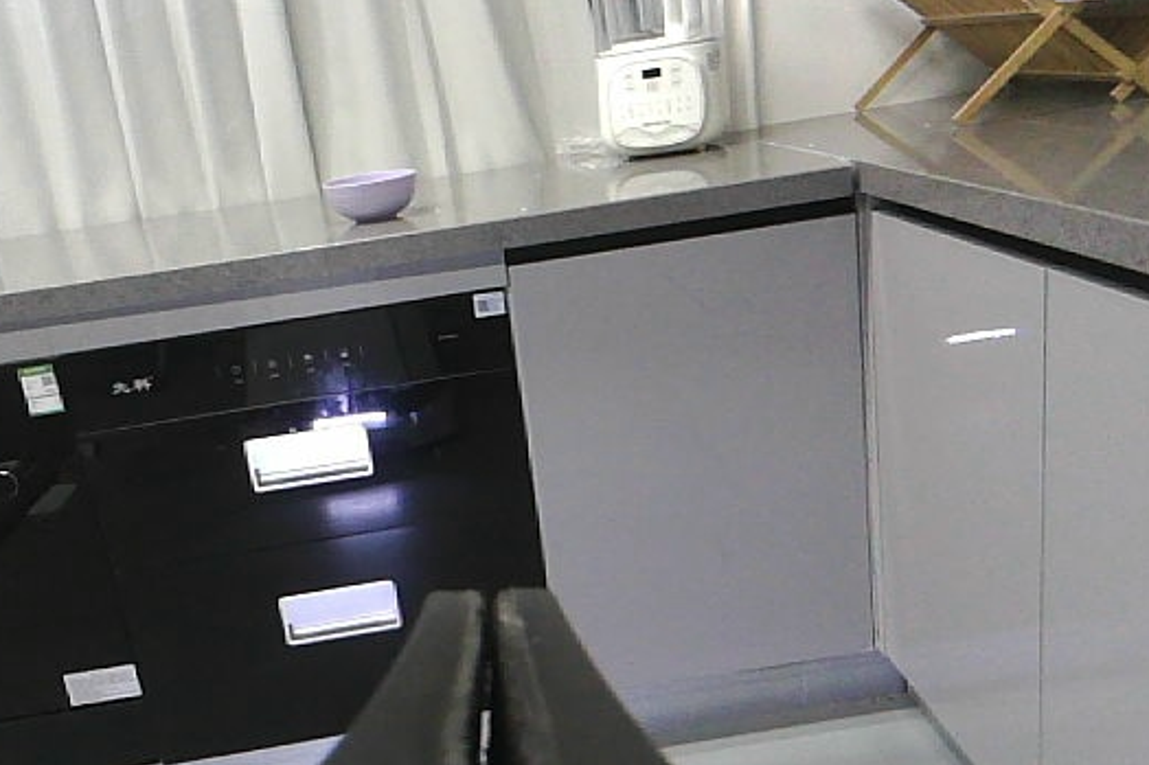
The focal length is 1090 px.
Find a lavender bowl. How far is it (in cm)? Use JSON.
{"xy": [373, 196], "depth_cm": 145.7}
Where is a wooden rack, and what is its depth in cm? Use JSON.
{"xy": [987, 7], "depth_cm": 158.8}
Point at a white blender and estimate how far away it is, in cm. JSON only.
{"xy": [663, 40], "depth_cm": 168.9}
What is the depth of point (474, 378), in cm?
144.0
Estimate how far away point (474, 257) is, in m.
1.386
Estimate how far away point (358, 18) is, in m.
1.885
